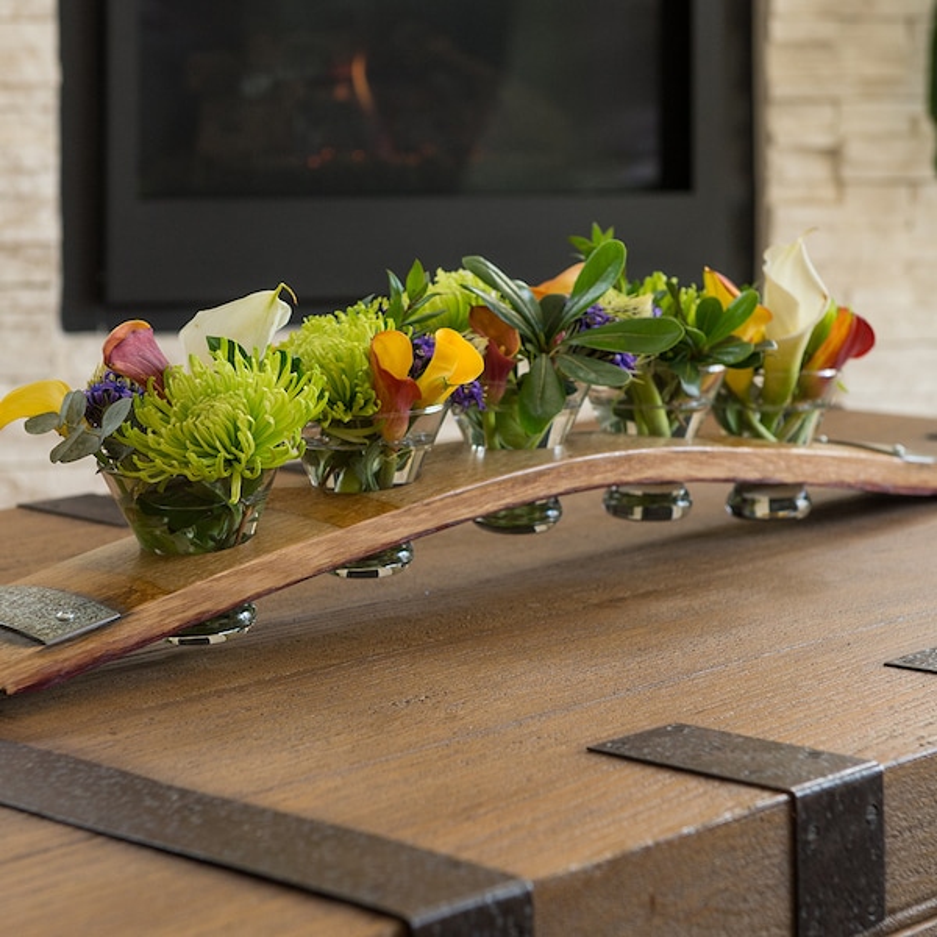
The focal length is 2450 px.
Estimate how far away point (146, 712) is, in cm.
106.4
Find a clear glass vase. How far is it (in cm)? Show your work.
Location: (194, 530)
Endpoints: (166, 481), (249, 627)
Span in the image = √((249 - 166)² + (627 - 481)²) = 168 px
True span ≈ 7.8 cm
Distance from the camera = focal length · true span / span in the image = 2450 · 7.8 / 168 = 113.8 cm
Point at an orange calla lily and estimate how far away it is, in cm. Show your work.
Location: (742, 333)
Endpoints: (722, 274), (747, 395)
Span in the image = √((747 - 722)² + (395 - 274)²) = 124 px
True span ≈ 7.1 cm
Distance from the camera = focal length · true span / span in the image = 2450 · 7.1 / 124 = 140.3 cm
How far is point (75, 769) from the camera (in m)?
0.99
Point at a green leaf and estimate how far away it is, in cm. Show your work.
Location: (630, 336)
Endpoints: (562, 342), (683, 331)
Span in the image = √((683 - 562)² + (342 - 331)²) = 121 px
True span ≈ 6.3 cm
Distance from the camera = focal length · true span / span in the image = 2450 · 6.3 / 121 = 127.6 cm
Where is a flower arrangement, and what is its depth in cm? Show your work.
Location: (550, 345)
Endpoints: (461, 416), (623, 267)
Span in the image = √((623 - 461)² + (416 - 267)²) = 220 px
True span ≈ 11.4 cm
Distance from the camera = focal length · true span / span in the image = 2450 · 11.4 / 220 = 127.0 cm
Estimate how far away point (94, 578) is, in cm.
114.3
